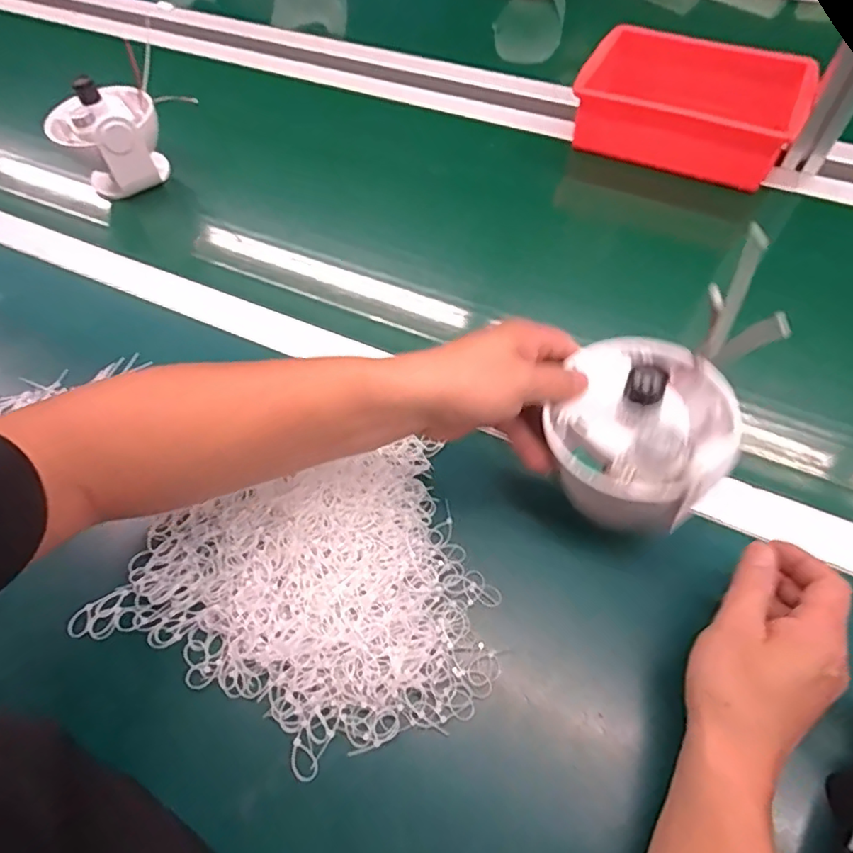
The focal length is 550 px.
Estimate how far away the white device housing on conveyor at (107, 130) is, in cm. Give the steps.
Edge pixels: (75, 80), (166, 182)
Physical span ≈ 16.1 cm
Apparent span = √((166 − 75)² + (182 − 80)²) = 137 px
Depth = focal length × physical span / apparent span = 550 × 16.1 / 137 = 64.6 cm
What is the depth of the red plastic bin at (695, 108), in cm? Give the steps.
Edge pixels: (573, 81), (805, 123)
Physical span ≈ 28.2 cm
Apparent span = √((805 − 573)² + (123 − 81)²) = 236 px
Depth = focal length × physical span / apparent span = 550 × 28.2 / 236 = 65.7 cm
